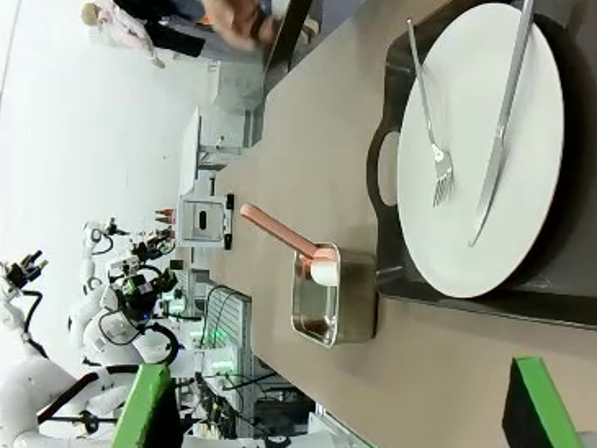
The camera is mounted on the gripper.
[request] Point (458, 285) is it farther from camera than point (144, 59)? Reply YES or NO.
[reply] NO
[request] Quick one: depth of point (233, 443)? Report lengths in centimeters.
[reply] Around 112.6 cm.
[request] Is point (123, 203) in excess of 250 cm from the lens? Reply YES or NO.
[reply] YES
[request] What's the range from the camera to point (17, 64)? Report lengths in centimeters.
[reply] I'd say 513.5 cm.
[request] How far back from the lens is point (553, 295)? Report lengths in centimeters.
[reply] About 40.9 cm from the camera.
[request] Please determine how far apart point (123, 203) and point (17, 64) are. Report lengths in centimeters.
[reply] Looks like 172.3 cm.
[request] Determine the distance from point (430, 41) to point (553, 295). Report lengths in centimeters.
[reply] About 30.0 cm.
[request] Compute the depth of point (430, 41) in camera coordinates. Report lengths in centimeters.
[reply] I'd say 57.9 cm.
